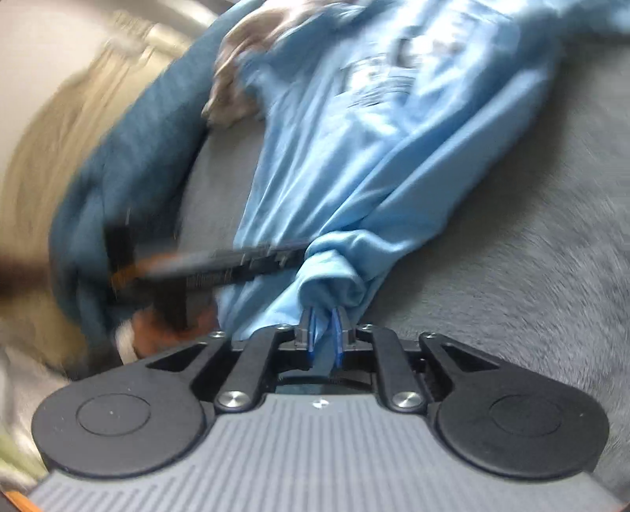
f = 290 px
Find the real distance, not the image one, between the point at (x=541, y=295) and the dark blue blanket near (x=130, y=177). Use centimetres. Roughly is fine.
89 cm
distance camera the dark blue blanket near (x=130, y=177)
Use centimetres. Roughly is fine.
69 cm
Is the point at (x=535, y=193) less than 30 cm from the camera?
Yes
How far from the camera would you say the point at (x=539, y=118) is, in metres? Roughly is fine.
0.13 m
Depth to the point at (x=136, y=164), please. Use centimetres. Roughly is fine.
70 cm
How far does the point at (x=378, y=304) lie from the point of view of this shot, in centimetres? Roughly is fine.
20 cm
